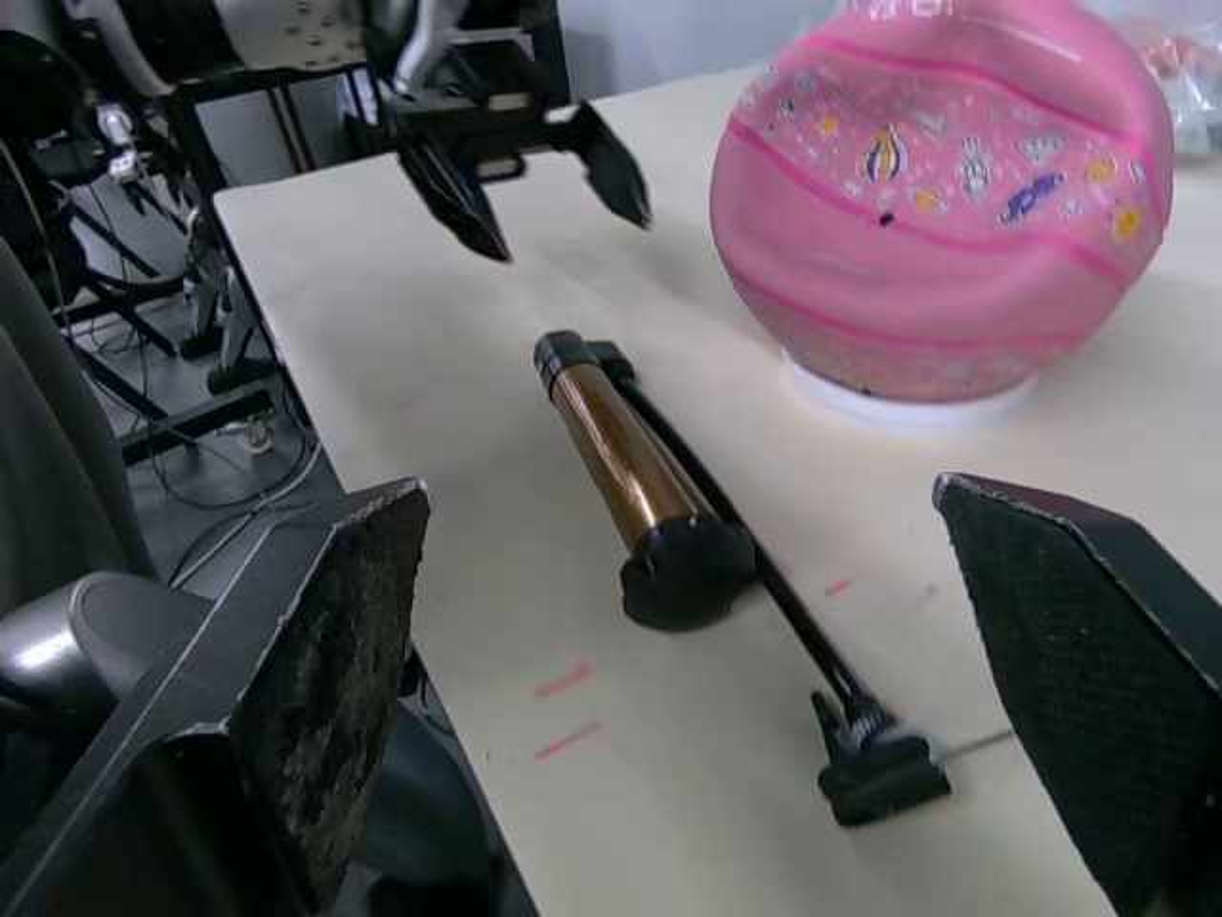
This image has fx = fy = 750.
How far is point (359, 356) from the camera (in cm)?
41.8
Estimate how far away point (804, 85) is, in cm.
30.8
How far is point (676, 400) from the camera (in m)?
0.349
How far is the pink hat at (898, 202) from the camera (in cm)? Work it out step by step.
Real span ≈ 16.3 cm
Opposite edges: (713, 202), (1169, 202)
Span in pixels = 1169 - 713 = 456 px
Distance = focal length * real span / span in pixels = 750 * 16.3 / 456 = 26.8 cm
